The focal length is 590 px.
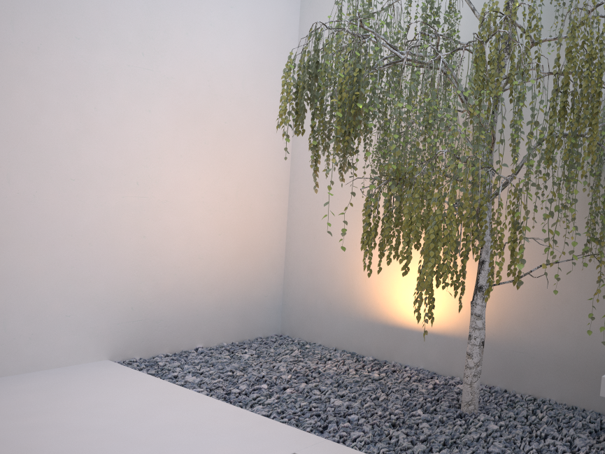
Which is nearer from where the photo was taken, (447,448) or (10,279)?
(447,448)

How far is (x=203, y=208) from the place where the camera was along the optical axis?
491 centimetres

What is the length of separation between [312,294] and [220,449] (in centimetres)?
241

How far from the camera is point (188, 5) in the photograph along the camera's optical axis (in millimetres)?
4719

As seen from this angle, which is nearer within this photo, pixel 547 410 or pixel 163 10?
pixel 547 410

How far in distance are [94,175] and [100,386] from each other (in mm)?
1376

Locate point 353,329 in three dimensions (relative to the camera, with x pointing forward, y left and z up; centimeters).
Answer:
(483, -42, -83)

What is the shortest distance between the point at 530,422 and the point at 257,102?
3.37 meters

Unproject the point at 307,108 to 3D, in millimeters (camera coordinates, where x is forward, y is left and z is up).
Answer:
(5290, -40, 1016)

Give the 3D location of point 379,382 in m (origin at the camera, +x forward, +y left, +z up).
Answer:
(3.98, -0.53, -1.07)

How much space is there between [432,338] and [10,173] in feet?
9.32

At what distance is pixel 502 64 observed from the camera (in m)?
2.46

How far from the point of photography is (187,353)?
15.7 feet

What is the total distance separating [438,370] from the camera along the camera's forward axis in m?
4.19

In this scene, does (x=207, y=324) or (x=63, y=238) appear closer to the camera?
(x=63, y=238)

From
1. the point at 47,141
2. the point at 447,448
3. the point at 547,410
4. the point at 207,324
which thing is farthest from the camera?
the point at 207,324

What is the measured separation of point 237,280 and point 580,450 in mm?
3171

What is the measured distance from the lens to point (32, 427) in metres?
3.23

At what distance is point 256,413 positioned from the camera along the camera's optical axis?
3.33 metres

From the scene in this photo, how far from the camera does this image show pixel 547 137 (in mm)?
2469

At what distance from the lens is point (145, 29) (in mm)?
4526

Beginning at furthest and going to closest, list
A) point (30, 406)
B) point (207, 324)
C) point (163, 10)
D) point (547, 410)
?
point (207, 324) → point (163, 10) → point (30, 406) → point (547, 410)

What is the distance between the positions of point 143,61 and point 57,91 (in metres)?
0.60
